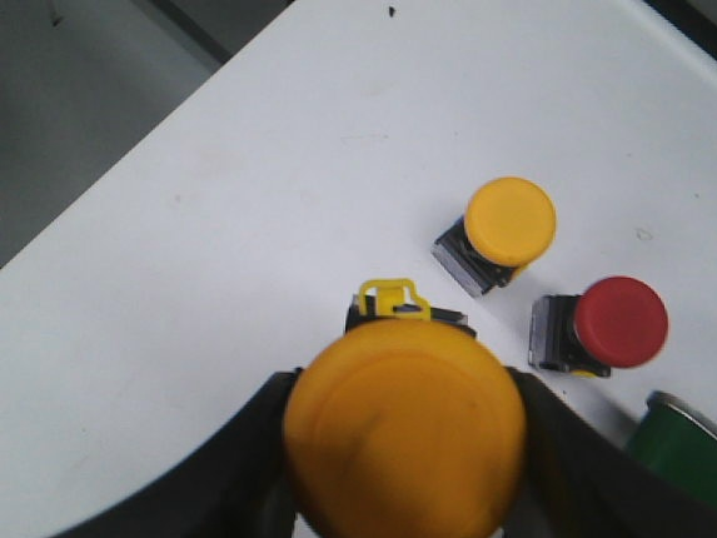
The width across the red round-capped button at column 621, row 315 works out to 36 mm.
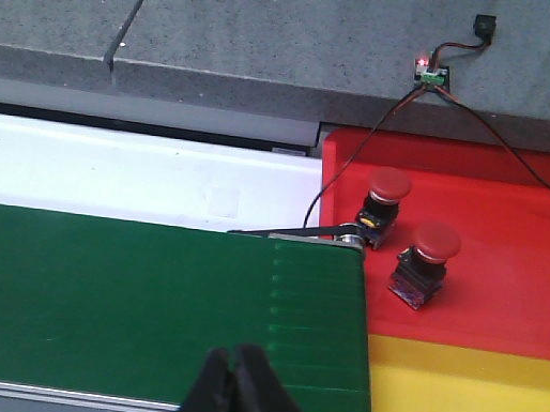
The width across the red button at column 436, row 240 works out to 36 mm.
